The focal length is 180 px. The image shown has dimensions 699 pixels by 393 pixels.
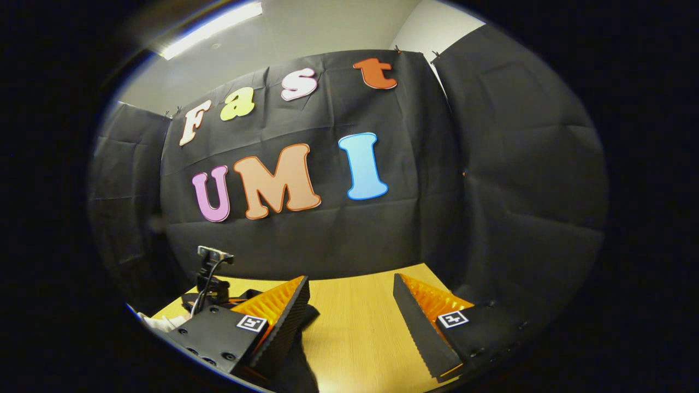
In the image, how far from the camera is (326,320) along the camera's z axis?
43.0 cm

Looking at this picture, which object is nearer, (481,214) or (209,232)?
(481,214)

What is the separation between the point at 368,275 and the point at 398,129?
0.691 m

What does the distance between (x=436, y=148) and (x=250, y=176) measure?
81.2 cm

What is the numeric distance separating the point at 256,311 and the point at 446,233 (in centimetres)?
81.5

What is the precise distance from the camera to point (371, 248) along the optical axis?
0.715 meters

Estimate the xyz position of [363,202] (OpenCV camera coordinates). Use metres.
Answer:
(0.077, -0.049, 0.693)

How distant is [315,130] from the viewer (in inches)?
26.14

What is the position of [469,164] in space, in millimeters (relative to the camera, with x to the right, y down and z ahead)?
(577, -256, 654)

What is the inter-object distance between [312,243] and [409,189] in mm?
465

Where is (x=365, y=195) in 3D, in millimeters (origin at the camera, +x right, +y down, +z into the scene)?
(83, -80, 692)

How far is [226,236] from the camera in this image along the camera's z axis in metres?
0.736

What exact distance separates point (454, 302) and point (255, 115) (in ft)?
3.170

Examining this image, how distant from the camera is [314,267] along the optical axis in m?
0.739

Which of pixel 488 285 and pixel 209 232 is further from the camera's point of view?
pixel 209 232

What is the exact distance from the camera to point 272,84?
636mm

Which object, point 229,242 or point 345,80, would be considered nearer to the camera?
point 345,80

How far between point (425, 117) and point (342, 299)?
88.1 centimetres

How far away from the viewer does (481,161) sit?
1.896 ft

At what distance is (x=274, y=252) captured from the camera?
0.733m

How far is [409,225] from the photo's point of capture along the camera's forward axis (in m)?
0.698
